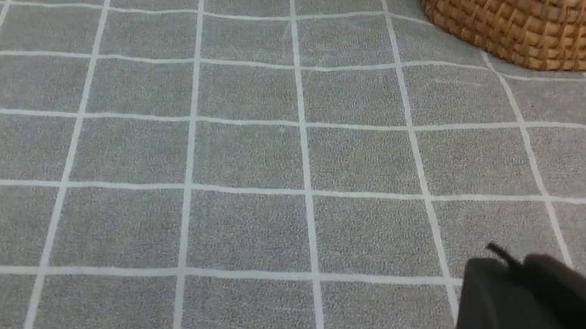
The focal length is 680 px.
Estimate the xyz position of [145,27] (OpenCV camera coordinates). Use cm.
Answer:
(-7.3, -6.8, 33.4)

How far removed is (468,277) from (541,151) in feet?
0.68

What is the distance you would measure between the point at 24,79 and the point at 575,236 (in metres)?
0.24

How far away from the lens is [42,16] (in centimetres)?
33.0

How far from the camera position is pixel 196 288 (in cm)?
23.9

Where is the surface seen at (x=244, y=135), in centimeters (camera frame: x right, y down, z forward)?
(-2.1, -1.2, 29.1)

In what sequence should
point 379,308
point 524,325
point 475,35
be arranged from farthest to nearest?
point 475,35 → point 379,308 → point 524,325

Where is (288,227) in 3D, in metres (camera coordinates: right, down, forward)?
(-0.002, 0.024, 0.262)

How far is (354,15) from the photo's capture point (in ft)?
1.17

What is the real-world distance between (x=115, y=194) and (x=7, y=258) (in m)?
0.05

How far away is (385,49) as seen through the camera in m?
0.34

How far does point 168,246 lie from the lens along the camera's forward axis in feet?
0.82

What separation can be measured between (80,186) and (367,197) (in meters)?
0.11

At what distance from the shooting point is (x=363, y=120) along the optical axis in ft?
1.01

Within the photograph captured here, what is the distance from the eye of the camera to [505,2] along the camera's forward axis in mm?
329

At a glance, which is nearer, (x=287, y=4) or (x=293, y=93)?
(x=293, y=93)

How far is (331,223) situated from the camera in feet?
0.87

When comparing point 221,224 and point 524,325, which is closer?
point 524,325

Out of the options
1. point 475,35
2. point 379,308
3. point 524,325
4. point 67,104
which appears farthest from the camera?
point 475,35

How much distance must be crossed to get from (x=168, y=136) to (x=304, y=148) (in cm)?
5.8

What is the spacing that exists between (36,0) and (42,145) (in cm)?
10.3

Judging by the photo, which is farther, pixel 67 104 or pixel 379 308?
pixel 67 104

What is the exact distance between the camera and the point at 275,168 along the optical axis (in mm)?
281
